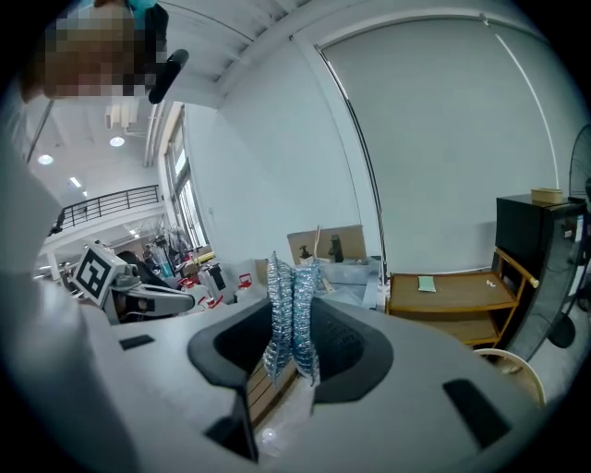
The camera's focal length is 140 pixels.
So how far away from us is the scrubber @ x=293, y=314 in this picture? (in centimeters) About 9.3 cm.
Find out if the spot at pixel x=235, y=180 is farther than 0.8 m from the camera yes
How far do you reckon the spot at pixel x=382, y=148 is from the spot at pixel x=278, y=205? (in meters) Close to 0.941 m.
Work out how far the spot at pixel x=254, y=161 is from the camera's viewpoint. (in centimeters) The depth is 123.3 cm.
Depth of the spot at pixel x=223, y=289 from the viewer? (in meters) Roughly 1.368 m from the viewpoint.
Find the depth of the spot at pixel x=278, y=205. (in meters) Maybe 1.205 m.
